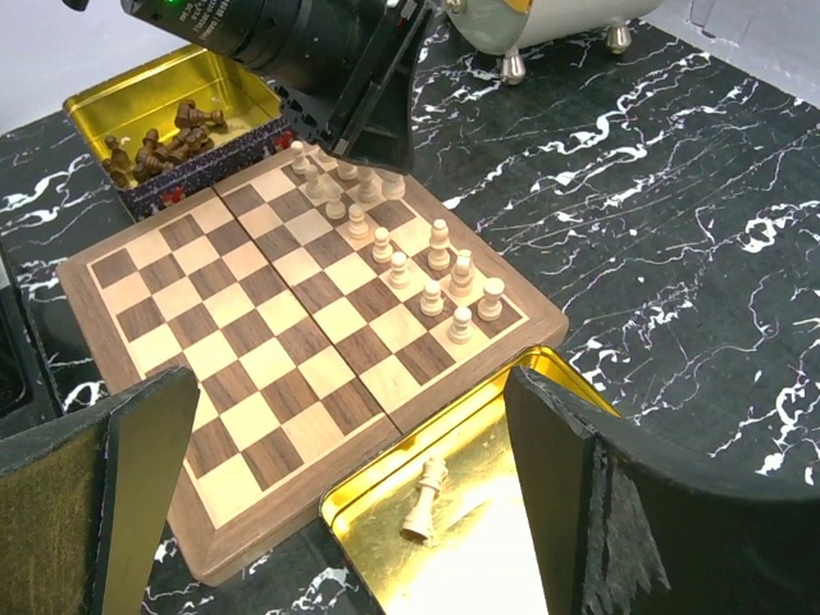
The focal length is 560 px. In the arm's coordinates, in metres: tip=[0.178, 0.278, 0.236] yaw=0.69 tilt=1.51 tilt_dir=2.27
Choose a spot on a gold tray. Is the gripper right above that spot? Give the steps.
Gold tray: pixel (418, 577)
Going straight down, the gripper lands at: (396, 564)
Error right in the picture ~ 0.012 m
Error up in the picture ~ -0.007 m
Picture right, in the arm's axes = (cos(yaw), sin(yaw)) = (cos(0.69), sin(0.69)) = (0.771, 0.637)
Picture up, in the arm's axes = (-sin(yaw), cos(yaw)) = (-0.637, 0.771)
Move = error right * picture right + error up * picture up = 0.012 * (0.771, 0.637) + (-0.007) * (-0.637, 0.771) = (0.014, 0.002) m
Target = tip + move = (0.178, 0.278) + (0.014, 0.002) = (0.192, 0.280) m
Length of the move = sqrt(0.014**2 + 0.002**2) = 0.014 m
Lined up (within 0.02 m)? 0.014 < 0.02, so yes
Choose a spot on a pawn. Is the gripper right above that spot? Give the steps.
Pawn: pixel (381, 244)
Going straight down, the gripper lands at: (396, 564)
Error right in the picture ~ -0.002 m
Error up in the picture ~ 0.209 m
Picture right, in the arm's axes = (cos(yaw), sin(yaw)) = (cos(0.69), sin(0.69)) = (0.771, 0.637)
Picture up, in the arm's axes = (-sin(yaw), cos(yaw)) = (-0.637, 0.771)
Move = error right * picture right + error up * picture up = -0.002 * (0.771, 0.637) + 0.209 * (-0.637, 0.771) = (-0.135, 0.160) m
Target = tip + move = (0.178, 0.278) + (-0.135, 0.160) = (0.043, 0.438) m
Length of the move = sqrt((-0.135)**2 + 0.160**2) = 0.209 m
Lined up (within 0.02 m)? 0.209 >= 0.02, so no
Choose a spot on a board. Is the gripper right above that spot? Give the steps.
Board: pixel (233, 288)
Going straight down, the gripper lands at: (396, 564)
Error right in the picture ~ -0.115 m
Error up in the picture ~ 0.191 m
Picture right, in the arm's axes = (cos(yaw), sin(yaw)) = (cos(0.69), sin(0.69)) = (0.771, 0.637)
Picture up, in the arm's axes = (-sin(yaw), cos(yaw)) = (-0.637, 0.771)
Move = error right * picture right + error up * picture up = -0.115 * (0.771, 0.637) + 0.191 * (-0.637, 0.771) = (-0.210, 0.074) m
Target = tip + move = (0.178, 0.278) + (-0.210, 0.074) = (-0.032, 0.352) m
Length of the move = sqrt((-0.210)**2 + 0.074**2) = 0.223 m
Lined up (within 0.02 m)? 0.223 >= 0.02, so no
